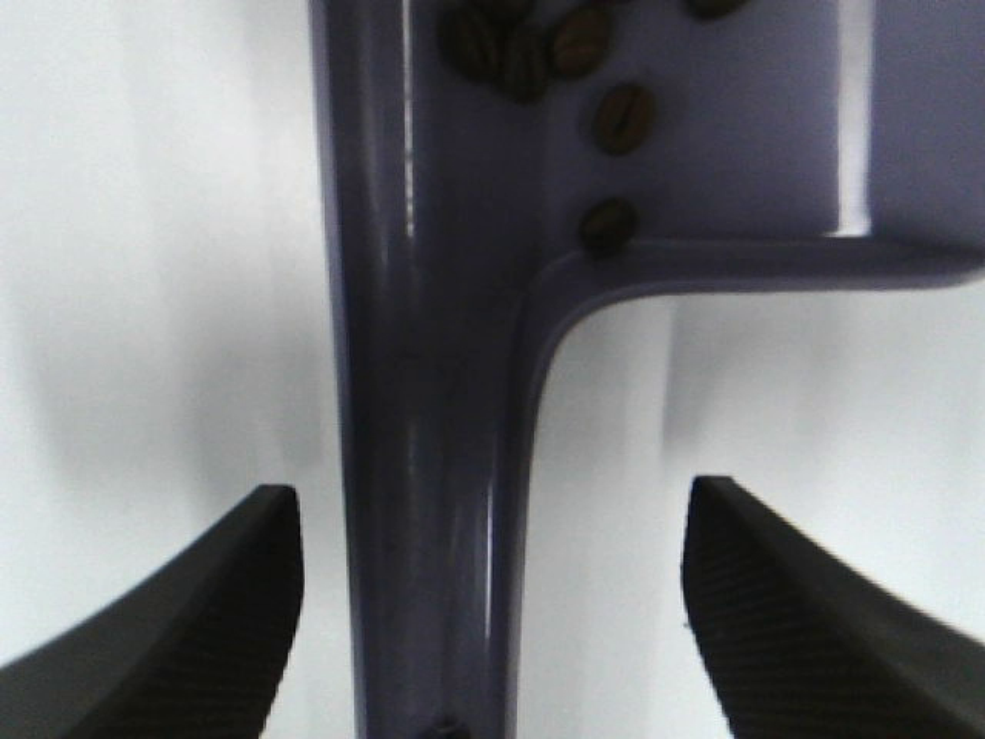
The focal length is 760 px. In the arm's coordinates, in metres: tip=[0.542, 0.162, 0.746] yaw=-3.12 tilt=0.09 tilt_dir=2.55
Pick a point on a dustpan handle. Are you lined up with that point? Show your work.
Dustpan handle: pixel (424, 464)
Spot straight below the gripper: (478, 460)
Error right in the image ≈ -0.010 m
Error up in the image ≈ -0.001 m
Image right, in the arm's axes = (cos(yaw), sin(yaw)) = (cos(-3.12), sin(-3.12)) = (-1.000, -0.022)
Image up, in the arm's axes = (-sin(yaw), cos(yaw)) = (0.022, -1.000)
Move = error right × image right + error up × image up = -0.010 × (-1.000, -0.022) + (-0.001) × (0.022, -1.000) = (0.010, 0.001) m
Goal = tip + move = (0.542, 0.162) + (0.010, 0.001) = (0.552, 0.163) m
Length of the move = √(0.010² + 0.001²) = 0.010 m
Lined up (within 0.02 m)? 0.010 < 0.02, so yes
